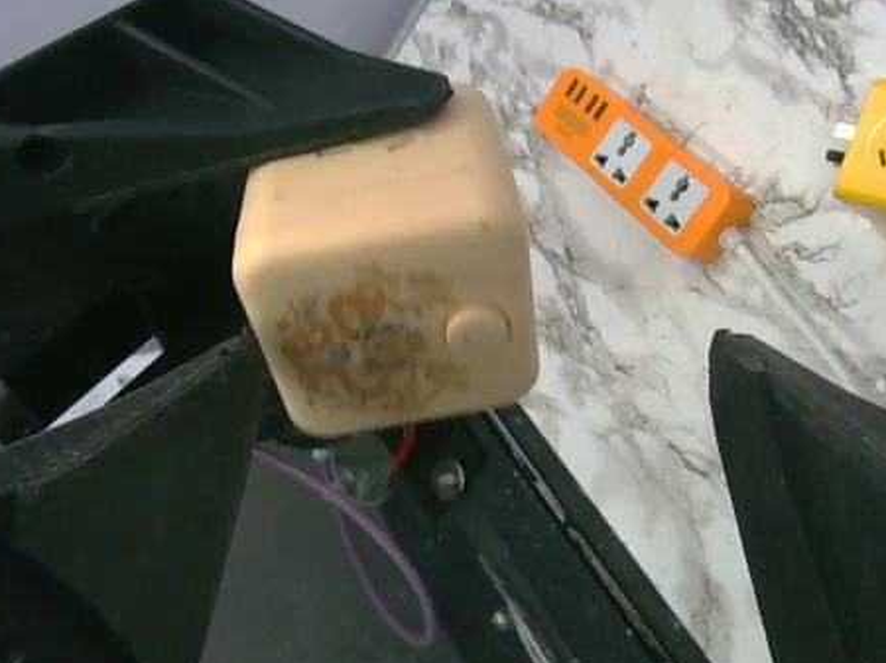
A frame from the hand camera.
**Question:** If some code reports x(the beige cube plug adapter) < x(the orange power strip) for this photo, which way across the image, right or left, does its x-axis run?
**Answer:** Right.

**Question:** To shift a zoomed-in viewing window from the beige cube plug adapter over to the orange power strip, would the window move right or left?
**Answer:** Right.

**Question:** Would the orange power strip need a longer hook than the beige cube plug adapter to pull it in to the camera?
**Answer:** Yes.

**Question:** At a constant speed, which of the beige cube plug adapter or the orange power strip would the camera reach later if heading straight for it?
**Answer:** The orange power strip.

